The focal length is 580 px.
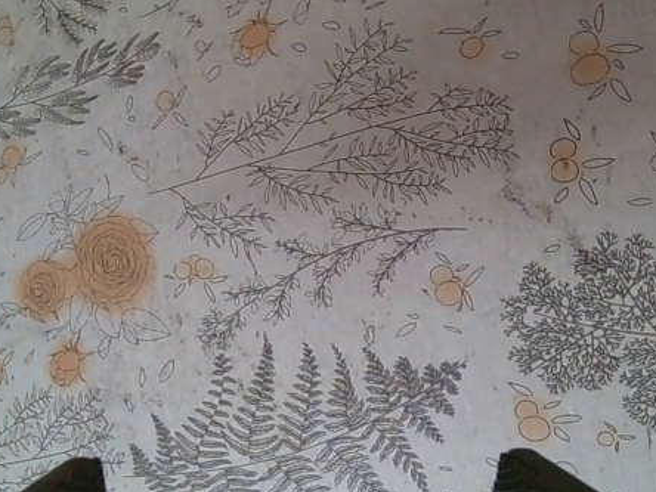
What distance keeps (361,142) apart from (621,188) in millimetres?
97

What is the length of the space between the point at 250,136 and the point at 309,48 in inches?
1.71

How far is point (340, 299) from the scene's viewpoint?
23.6 centimetres

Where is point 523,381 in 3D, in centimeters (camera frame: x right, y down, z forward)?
(7.3, 5.1, 21.8)

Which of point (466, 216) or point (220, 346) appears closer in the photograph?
point (466, 216)

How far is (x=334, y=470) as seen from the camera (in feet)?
0.764

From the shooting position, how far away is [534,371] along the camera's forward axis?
0.217 m

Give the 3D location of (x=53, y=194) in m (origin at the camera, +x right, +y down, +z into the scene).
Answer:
(-0.132, -0.025, 0.270)

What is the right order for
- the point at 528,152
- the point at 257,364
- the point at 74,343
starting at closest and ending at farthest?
the point at 528,152
the point at 257,364
the point at 74,343

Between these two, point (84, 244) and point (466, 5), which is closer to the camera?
point (466, 5)

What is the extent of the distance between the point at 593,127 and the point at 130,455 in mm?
236

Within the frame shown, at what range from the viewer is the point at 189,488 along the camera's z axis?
9.74 inches

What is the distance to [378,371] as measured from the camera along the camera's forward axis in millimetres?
231

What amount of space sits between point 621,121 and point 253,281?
151 millimetres

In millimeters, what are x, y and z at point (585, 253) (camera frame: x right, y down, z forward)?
(93, 3, 215)

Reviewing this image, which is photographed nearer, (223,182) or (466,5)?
(466,5)

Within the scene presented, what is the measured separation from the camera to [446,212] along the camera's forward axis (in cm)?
22.7

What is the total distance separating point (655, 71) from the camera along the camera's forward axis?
213 millimetres

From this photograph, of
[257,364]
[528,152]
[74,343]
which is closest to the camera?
[528,152]

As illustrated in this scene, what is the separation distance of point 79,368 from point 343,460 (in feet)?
0.435

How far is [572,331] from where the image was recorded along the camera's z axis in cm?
21.5

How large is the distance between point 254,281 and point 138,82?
0.107 metres

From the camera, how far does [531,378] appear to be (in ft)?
0.713
